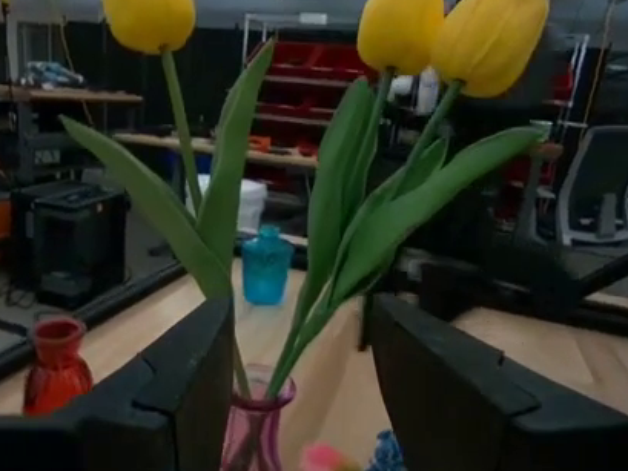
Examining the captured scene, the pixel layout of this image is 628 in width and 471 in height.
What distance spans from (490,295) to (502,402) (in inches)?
27.29

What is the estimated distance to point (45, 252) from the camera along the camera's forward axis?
7.662 feet

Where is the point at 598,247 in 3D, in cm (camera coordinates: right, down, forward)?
(152.1, 6.6, 283.7)

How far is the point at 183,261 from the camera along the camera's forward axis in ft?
0.647

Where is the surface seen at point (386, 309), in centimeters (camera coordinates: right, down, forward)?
(1.4, 1.4, 10.0)

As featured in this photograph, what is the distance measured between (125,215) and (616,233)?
266.2cm

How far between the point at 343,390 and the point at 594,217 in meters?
2.883

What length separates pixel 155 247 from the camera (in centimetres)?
329.6

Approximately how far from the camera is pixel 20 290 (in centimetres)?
243.0

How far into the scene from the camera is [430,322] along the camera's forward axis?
0.092 meters

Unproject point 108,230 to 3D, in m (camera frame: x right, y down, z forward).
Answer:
(-1.085, -0.024, 2.518)

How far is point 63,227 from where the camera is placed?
2281mm

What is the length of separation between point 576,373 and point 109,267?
8.005 ft

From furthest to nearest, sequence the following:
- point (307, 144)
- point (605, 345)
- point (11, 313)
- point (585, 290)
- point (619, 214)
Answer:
point (307, 144) → point (619, 214) → point (11, 313) → point (585, 290) → point (605, 345)

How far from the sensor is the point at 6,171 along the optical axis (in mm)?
2668

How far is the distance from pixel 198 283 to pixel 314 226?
0.174ft

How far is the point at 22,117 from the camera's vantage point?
3087mm

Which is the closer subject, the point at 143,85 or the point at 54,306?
the point at 54,306

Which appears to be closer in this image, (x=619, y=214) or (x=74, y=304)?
(x=74, y=304)

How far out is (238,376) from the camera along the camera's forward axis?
0.705 ft

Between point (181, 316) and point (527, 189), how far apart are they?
2514mm

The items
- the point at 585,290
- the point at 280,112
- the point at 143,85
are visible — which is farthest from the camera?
the point at 143,85
